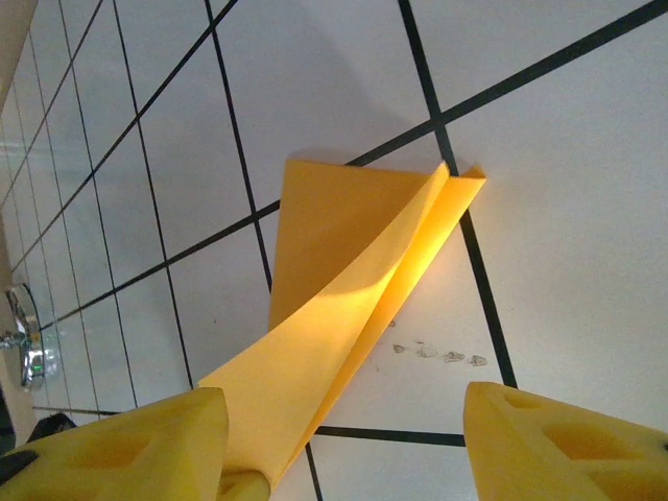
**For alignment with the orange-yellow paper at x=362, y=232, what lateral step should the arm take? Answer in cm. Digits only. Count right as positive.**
0.8

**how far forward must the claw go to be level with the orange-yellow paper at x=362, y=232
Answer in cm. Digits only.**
7.0

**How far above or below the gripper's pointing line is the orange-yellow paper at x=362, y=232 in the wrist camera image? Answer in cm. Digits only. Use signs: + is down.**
-1.3

